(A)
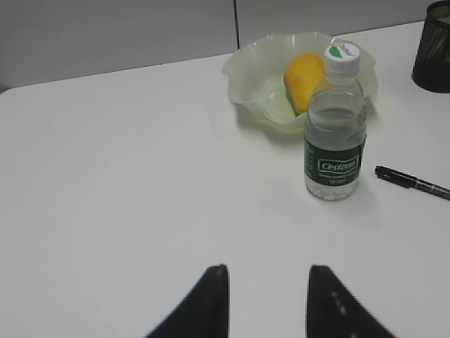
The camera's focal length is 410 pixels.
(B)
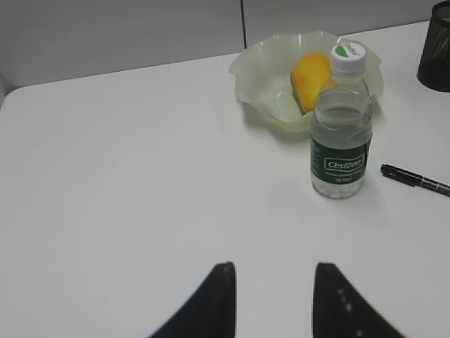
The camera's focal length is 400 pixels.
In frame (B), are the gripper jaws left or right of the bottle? left
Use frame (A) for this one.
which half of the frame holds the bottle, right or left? right
